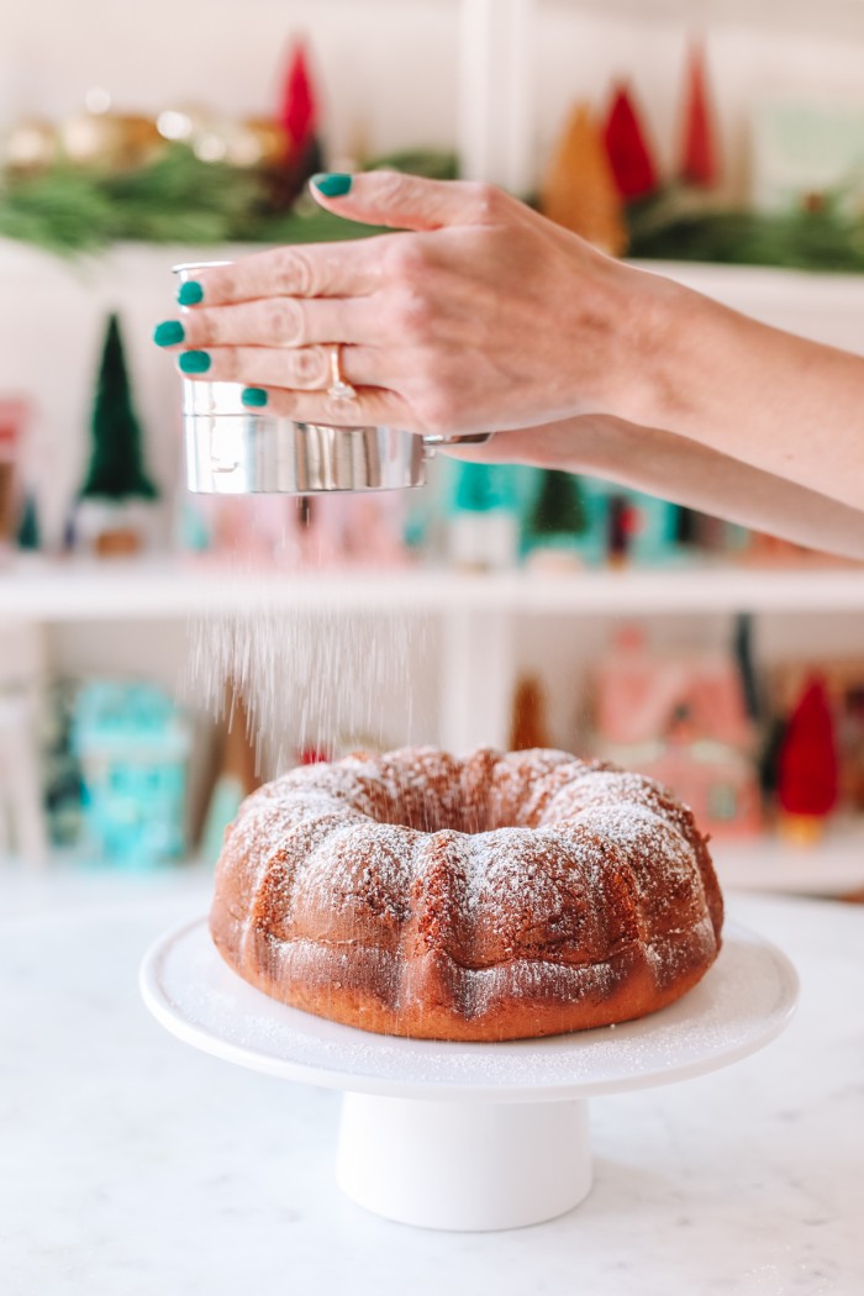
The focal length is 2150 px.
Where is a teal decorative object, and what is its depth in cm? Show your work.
Position in the image: (132, 773)
Edges: (121, 683), (145, 865)
Apparent size = √((145 - 121)² + (865 - 683)²) = 184 px
Actual size ≈ 16.1 cm
Depth = focal length × actual size / apparent size = 2150 × 16.1 / 184 = 188.1 cm
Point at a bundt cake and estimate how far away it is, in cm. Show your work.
Position in the image: (467, 891)
Edges: (217, 888), (718, 900)
Apparent size = √((718 - 217)² + (900 - 888)²) = 501 px
Actual size ≈ 23.7 cm
Depth = focal length × actual size / apparent size = 2150 × 23.7 / 501 = 101.7 cm
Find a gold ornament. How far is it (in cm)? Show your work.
Position in the image: (584, 185)
Edges: (574, 108), (602, 251)
Apparent size = √((602 - 574)² + (251 - 108)²) = 146 px
Actual size ≈ 12.3 cm
Depth = focal length × actual size / apparent size = 2150 × 12.3 / 146 = 181.1 cm
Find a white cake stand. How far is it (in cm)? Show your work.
Position in the image: (467, 1090)
Edges: (146, 1002), (773, 1038)
Apparent size = √((773 - 146)² + (1038 - 1002)²) = 628 px
Actual size ≈ 28.9 cm
Depth = focal length × actual size / apparent size = 2150 × 28.9 / 628 = 98.9 cm
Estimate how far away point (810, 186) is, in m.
1.960
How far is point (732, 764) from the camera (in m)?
1.973
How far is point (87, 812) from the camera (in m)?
1.904
